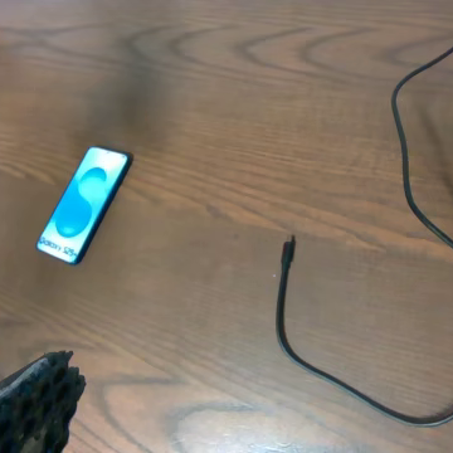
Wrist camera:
Actual length of the phone, please. Measure in mm.
156 mm
please estimate depth for the phone
Measure in mm.
540 mm
